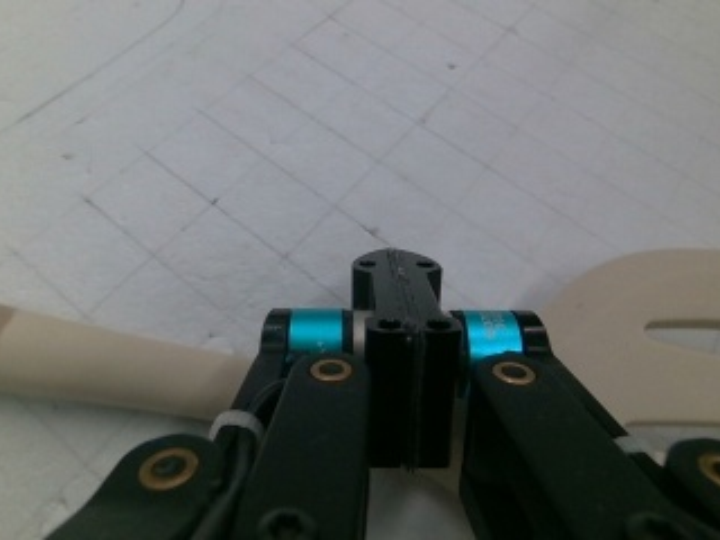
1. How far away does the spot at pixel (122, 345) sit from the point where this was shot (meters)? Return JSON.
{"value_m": 0.085}
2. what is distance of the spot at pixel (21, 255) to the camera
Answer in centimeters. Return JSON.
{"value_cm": 10.8}
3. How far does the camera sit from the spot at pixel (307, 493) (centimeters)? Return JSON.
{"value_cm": 4.8}
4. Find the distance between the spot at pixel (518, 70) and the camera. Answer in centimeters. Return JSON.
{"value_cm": 15.9}
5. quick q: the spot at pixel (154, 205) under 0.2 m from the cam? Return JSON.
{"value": true}
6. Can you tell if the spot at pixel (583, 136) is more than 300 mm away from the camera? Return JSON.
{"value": false}
